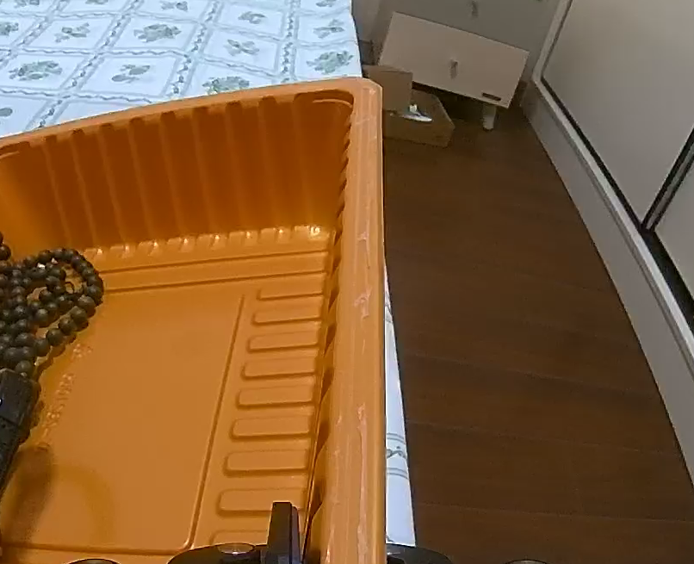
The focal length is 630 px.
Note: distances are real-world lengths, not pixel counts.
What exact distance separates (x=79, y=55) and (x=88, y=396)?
1.342 feet

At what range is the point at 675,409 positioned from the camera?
1.103 metres

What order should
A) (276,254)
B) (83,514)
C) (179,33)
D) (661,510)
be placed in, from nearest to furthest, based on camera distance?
(83,514), (276,254), (179,33), (661,510)

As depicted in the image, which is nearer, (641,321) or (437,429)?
(437,429)

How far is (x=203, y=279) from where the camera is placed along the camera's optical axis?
28.4cm

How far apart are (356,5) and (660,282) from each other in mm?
1192

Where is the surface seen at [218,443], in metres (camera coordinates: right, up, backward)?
(-0.043, -0.053, -0.209)

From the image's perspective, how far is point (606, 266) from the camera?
4.783 feet

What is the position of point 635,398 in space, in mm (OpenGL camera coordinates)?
(552, -206, -1140)

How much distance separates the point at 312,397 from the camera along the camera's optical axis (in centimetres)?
21.8

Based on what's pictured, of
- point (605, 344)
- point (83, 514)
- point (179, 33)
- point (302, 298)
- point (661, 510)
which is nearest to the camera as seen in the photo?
point (83, 514)

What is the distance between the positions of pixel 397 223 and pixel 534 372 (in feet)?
1.454

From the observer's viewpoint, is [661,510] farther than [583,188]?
No

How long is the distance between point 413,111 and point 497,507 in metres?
1.115

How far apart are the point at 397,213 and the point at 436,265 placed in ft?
0.573

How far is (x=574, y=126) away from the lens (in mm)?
1758

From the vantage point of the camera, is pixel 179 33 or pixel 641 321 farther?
pixel 641 321

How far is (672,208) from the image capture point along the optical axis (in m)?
1.278

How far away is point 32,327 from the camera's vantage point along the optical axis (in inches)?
10.06

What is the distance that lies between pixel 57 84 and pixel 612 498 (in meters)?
0.961

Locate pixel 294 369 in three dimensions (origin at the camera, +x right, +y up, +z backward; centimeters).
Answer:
(-1.9, -3.1, -23.1)

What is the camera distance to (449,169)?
1.621 metres

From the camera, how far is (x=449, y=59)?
1716 mm
